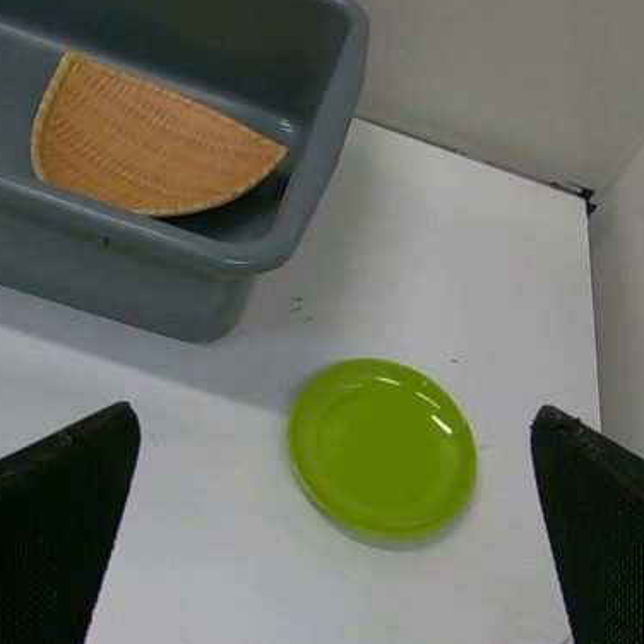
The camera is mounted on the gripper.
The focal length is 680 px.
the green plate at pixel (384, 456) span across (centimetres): 15
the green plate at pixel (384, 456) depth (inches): 20
